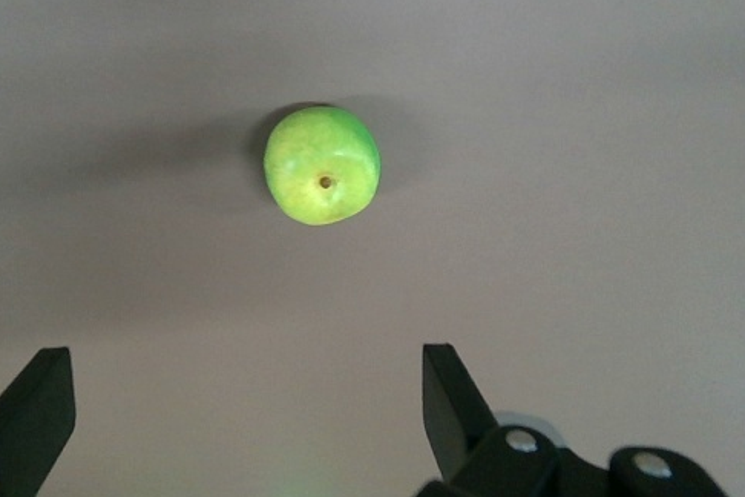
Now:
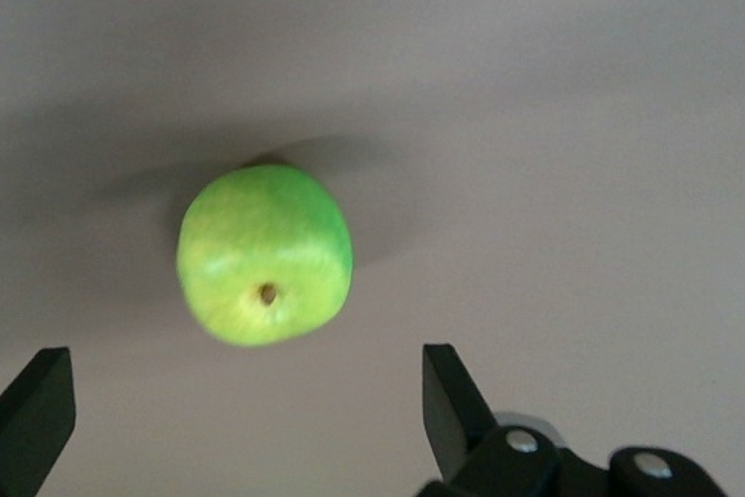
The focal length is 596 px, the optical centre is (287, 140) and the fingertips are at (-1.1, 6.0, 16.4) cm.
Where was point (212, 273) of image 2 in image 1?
[292, 162]
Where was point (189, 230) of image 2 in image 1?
[276, 138]
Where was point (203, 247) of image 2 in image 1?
[287, 146]
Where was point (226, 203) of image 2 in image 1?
[303, 120]
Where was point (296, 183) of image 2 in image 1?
[345, 114]
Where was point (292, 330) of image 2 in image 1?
[340, 210]
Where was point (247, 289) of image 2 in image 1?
[314, 175]
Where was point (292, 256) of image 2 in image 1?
[344, 153]
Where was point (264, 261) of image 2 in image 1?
[326, 154]
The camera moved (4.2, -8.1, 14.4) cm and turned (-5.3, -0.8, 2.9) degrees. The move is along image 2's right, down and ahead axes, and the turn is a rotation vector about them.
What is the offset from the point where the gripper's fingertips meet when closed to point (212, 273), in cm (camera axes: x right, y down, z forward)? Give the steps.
Same point in image 1: (292, 162)
Lens distortion: small
With the camera's turn undone = (292, 162) rotated by (5.3, 0.8, -2.9) degrees = (300, 106)
Shift in y = 106 - 273 = -167 px
Pixels from centre = 106 - 140 = -34 px
Depth = (focal length * move down - pixels from centre * move ahead) / shift = (596 * (-8.1) - (-34) * 14.4) / (-167) = (-4827.6 - (-489.6)) / (-167) = -4338 / (-167) = 26.0 cm
Right of the camera = (x - centre x) * depth / focal length = (212 - 287) * 26.0 / 596 = -3.3 cm
Down from the camera = (y - centre y) * depth / focal length = (273 - 140) * 26.0 / 596 = 5.8 cm
From the fingertips = (right, down, depth) - fingertips = (-3.3, 5.8, 26.0) - (-1.1, 6.0, 16.4) = (-2.2, -0.2, 9.6) cm
Between the fingers? no
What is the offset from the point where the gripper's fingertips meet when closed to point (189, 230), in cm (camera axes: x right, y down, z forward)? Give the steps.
Same point in image 1: (276, 138)
Lens distortion: small
With the camera's turn undone = (276, 138) rotated by (5.3, 0.8, -2.9) degrees = (283, 83)
Shift in y = 83 - 230 = -147 px
Pixels from centre = 83 - 140 = -57 px
Depth = (focal length * move down - pixels from centre * move ahead) / shift = (596 * (-8.1) - (-57) * 14.4) / (-147) = (-4827.6 - (-820.8)) / (-147) = -4006.8 / (-147) = 27.3 cm
Right of the camera = (x - centre x) * depth / focal length = (189 - 287) * 27.3 / 596 = -4.5 cm
Down from the camera = (y - centre y) * depth / focal length = (230 - 140) * 27.3 / 596 = 4.1 cm
From the fingertips = (right, down, depth) - fingertips = (-4.5, 4.1, 27.3) - (-1.1, 6.0, 16.4) = (-3.4, -1.9, 10.9) cm
Between the fingers? no
